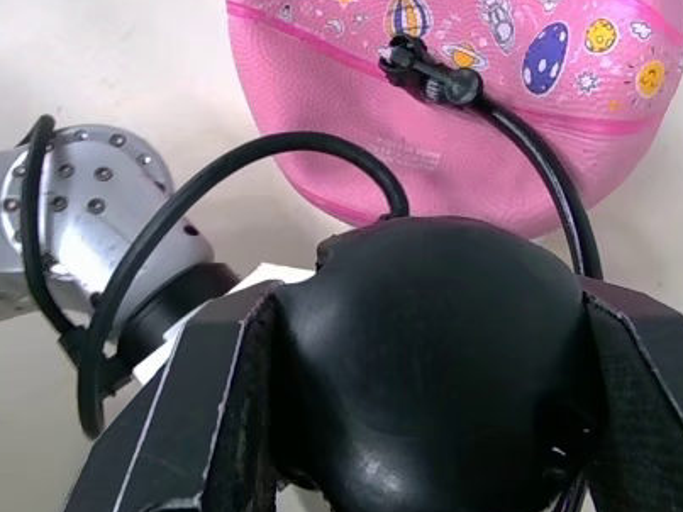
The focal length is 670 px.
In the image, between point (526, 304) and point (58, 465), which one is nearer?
point (526, 304)

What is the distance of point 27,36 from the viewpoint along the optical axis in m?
0.436

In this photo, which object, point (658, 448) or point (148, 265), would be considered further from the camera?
point (148, 265)

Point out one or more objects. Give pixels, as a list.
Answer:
- needle [405,63]

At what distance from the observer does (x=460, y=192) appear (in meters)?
0.245

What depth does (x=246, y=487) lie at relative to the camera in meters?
0.071

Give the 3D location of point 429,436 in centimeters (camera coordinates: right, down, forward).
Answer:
(1.0, 2.0, 7.5)

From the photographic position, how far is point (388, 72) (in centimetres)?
24.1

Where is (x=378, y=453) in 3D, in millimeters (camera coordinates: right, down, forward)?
(4, 22, 75)

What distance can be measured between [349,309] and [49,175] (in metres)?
0.172

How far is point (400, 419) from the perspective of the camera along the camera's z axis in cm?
7.6

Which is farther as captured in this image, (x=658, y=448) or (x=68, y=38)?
(x=68, y=38)

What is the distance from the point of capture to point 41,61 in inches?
16.47

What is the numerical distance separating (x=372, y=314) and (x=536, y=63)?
0.570ft

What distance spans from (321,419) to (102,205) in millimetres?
165

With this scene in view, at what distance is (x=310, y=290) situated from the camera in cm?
8.9

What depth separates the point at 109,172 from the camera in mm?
226

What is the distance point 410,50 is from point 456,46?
18 mm
